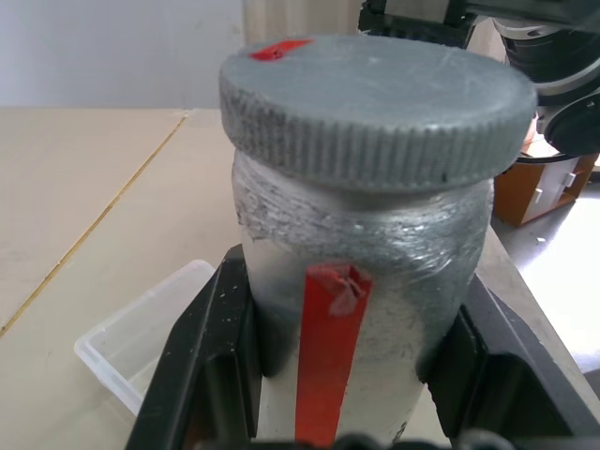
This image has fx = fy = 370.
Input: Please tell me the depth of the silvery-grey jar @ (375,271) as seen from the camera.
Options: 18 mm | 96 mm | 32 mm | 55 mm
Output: 55 mm
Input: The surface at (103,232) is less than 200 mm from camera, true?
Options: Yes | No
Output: No
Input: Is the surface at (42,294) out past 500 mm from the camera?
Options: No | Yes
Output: No
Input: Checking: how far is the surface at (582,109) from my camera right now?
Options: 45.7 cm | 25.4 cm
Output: 25.4 cm
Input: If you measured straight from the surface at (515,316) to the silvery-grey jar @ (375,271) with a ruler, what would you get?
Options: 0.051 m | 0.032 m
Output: 0.032 m
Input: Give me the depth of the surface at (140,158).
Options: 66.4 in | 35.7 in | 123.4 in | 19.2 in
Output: 19.2 in
